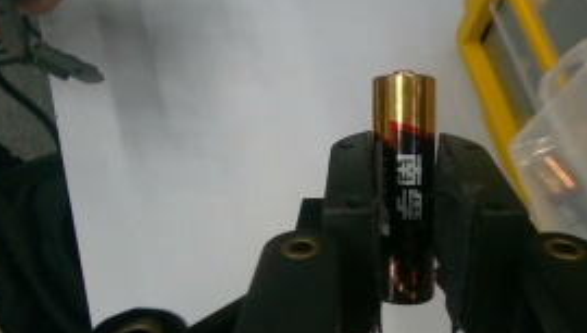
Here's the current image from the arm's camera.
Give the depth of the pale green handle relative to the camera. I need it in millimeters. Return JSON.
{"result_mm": null}
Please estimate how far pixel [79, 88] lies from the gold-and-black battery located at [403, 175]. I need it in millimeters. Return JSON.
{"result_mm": 402}
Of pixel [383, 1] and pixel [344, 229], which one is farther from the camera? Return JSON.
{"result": "pixel [383, 1]"}
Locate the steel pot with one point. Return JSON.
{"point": null}
